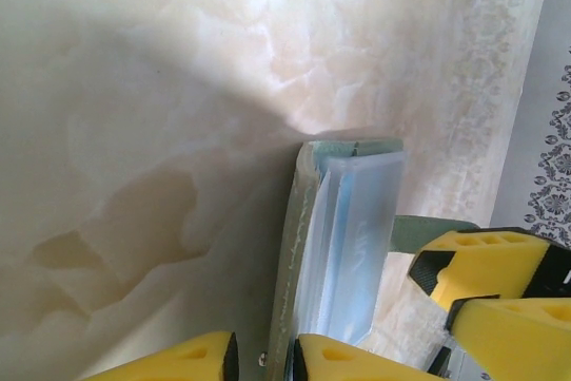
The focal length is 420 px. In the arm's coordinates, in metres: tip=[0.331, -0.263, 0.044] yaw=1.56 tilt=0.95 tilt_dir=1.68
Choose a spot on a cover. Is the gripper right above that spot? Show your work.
Cover: at (289, 261)
Spot straight below the gripper: (179, 309)
Offset right in the picture ≈ 0.020 m
Offset up in the picture ≈ 0.013 m
Picture right, in the arm's axes = (cos(yaw), sin(yaw)) = (cos(1.56), sin(1.56)) = (0.011, 1.000)
Picture up, in the arm's axes = (-sin(yaw), cos(yaw)) = (-1.000, 0.011)
Move = offset right × picture right + offset up × picture up = 0.020 × (0.011, 1.000) + 0.013 × (-1.000, 0.011) = (-0.013, 0.020) m
Target = tip + move = (0.331, -0.263) + (-0.013, 0.020) = (0.318, -0.243) m
Length of the move = √((-0.013)² + 0.020²) = 0.024 m
Lined up (within 0.02 m)? 0.024 ≥ 0.02, so no
